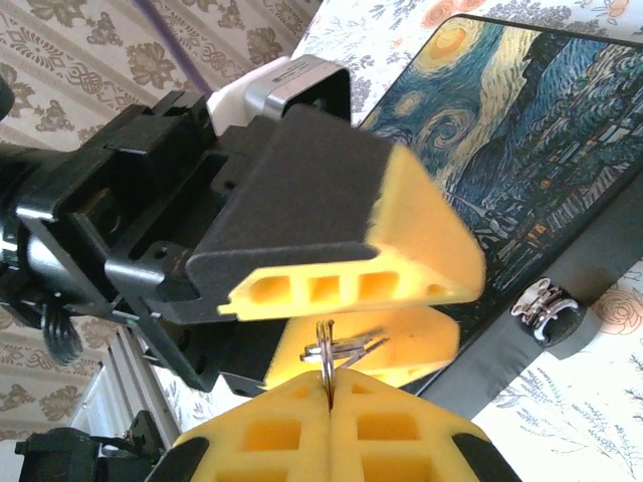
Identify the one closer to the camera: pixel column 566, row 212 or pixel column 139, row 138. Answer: Pixel column 139, row 138
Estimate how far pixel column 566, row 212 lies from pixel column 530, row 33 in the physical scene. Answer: ~11.8cm
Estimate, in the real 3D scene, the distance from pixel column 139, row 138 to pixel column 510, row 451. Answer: ~25.1cm
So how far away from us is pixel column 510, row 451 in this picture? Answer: ~22.7cm
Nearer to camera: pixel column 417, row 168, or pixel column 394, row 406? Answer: Pixel column 394, row 406
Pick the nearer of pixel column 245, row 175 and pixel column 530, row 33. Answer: Pixel column 245, row 175
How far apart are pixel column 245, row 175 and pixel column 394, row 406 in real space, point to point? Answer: ~6.4cm
